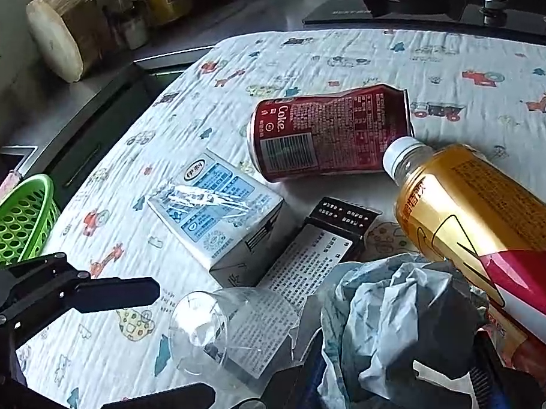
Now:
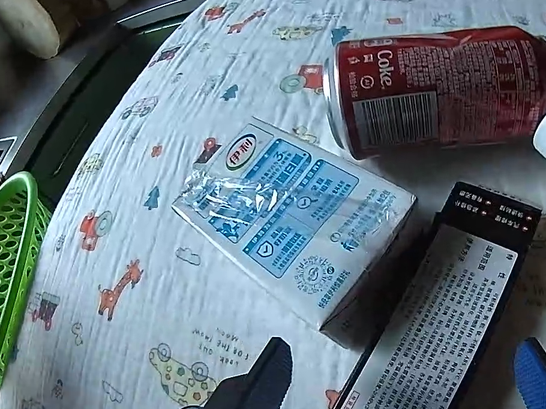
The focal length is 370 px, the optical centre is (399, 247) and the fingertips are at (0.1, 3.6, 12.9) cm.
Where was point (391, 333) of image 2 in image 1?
[259, 289]
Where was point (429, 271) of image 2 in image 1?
[291, 253]
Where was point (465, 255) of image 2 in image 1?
[316, 243]
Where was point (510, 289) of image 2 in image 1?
[340, 264]
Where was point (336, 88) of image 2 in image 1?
[252, 131]
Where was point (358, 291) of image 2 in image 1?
[242, 257]
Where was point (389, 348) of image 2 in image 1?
[255, 298]
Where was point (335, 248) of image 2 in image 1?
[229, 226]
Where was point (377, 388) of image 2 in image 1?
[243, 323]
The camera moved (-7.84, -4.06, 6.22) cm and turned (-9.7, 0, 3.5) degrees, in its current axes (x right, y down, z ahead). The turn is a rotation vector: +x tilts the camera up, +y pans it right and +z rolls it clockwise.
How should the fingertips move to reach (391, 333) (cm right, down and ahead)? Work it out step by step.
Match in image 1: (259, 289)
Lens distortion: too large to triangulate
Depth ≈ 14.4 cm
Right of the camera = (x − centre x) × depth ÷ focal length = (391 − 399) × 14.4 ÷ 370 = -0.3 cm
Down from the camera = (y − centre y) × depth ÷ focal length = (333 − 247) × 14.4 ÷ 370 = 3.3 cm
Offset = (right, down, depth) − fingertips = (-0.3, 3.3, 14.4) − (0.1, 3.6, 12.9) = (-0.4, -0.3, 1.5) cm
Would closing now pinch that exact spot? maybe
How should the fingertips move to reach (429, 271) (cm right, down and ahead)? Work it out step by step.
Match in image 1: (291, 253)
Lens distortion: small
Corrected for the turn = (291, 253) rotated by (9.7, 0, -3.5) degrees = (289, 197)
Shift in x = 289 − 429 = -140 px
Pixels from centre = 289 − 399 = -110 px
Depth = (focal length × move right − pixels from centre × move ahead) ÷ shift = (370 × (-7.84) − (-110) × 6.22) ÷ (-140) = (-2900.8 − (-684.2)) ÷ (-140) = -2216.6 ÷ (-140) = 15.8 cm
Right of the camera = (x − centre x) × depth ÷ focal length = (429 − 399) × 15.8 ÷ 370 = 1.3 cm
Down from the camera = (y − centre y) × depth ÷ focal length = (271 − 247) × 15.8 ÷ 370 = 1.0 cm
Offset = (right, down, depth) − fingertips = (1.3, 1.0, 15.8) − (0.1, 3.6, 12.9) = (1.2, -2.6, 2.9) cm
Would closing now pinch that exact spot? no
